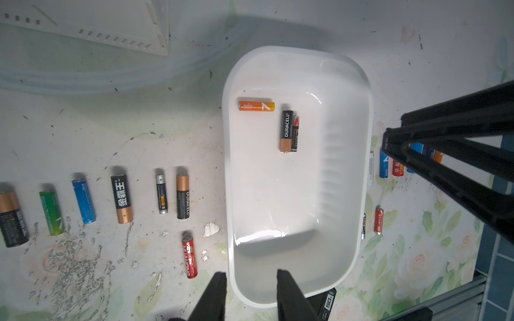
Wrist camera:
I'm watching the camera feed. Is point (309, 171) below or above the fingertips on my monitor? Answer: above
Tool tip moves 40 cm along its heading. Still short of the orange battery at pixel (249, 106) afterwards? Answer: no
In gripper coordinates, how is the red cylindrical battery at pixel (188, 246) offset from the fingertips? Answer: left by 7.6 cm, down by 8.6 cm and forward by 9.2 cm
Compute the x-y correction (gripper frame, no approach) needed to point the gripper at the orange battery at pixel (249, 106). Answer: left by 0.3 cm and up by 5.5 cm
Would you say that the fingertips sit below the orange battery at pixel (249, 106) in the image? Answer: yes
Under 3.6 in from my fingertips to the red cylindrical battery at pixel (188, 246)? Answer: no
